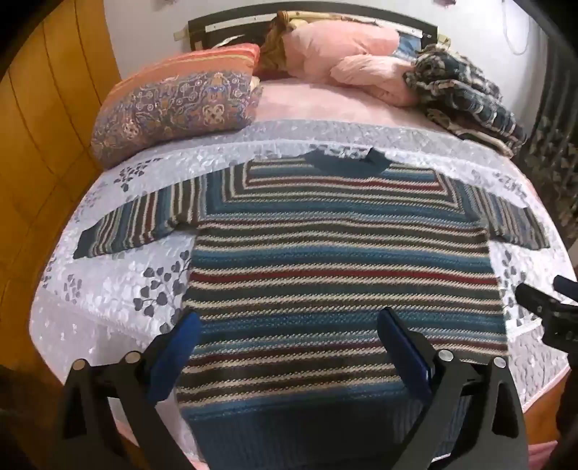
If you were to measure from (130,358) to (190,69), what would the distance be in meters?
0.703

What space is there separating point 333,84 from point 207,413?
3.901ft

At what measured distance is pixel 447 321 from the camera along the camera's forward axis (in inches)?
9.47

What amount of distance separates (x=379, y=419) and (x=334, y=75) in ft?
3.634

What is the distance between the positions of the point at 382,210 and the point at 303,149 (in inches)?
9.56

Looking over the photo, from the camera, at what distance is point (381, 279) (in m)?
0.287

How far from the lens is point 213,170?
0.468 metres

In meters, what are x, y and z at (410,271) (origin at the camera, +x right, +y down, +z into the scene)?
(0.180, 0.038, 0.290)

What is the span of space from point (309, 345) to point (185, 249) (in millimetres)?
245

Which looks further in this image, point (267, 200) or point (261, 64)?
point (261, 64)

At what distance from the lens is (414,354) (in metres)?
0.073

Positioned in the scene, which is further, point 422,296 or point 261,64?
point 261,64

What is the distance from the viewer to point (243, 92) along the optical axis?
1.578 ft

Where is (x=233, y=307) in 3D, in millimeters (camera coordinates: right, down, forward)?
(-72, 80, 274)

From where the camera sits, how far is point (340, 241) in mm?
324

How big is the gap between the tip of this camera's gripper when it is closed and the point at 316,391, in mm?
156

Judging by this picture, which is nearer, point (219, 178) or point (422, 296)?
point (422, 296)

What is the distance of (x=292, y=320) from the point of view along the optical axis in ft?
0.861

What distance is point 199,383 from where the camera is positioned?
21.7 cm

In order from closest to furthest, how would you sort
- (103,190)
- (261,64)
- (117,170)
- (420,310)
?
(420,310) < (103,190) < (117,170) < (261,64)

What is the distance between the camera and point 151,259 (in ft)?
1.092

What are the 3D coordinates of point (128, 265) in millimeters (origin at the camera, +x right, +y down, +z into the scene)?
(-294, 36, 327)

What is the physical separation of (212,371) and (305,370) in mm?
113

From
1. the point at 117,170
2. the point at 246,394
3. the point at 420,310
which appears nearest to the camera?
the point at 246,394

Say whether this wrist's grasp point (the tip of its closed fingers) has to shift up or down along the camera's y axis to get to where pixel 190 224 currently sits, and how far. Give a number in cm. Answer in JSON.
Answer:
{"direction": "up", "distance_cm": 7.0}

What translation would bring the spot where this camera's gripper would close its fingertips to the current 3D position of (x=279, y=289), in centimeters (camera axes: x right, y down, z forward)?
(-1.2, 2.3, 15.6)

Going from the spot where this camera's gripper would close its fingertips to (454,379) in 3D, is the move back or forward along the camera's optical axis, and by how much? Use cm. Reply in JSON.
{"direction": "back", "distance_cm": 8.1}
